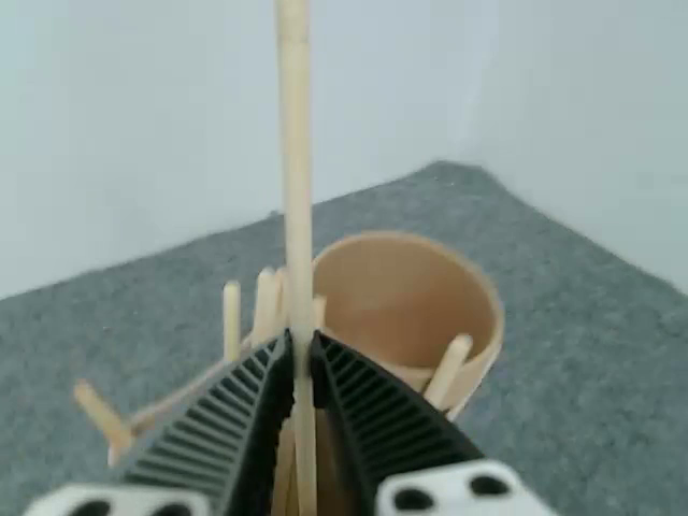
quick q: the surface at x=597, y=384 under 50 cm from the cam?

Yes.

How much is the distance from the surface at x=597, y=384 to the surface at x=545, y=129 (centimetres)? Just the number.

32.1

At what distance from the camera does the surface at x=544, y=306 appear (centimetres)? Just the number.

47.0

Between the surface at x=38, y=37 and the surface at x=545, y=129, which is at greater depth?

surface at x=545, y=129

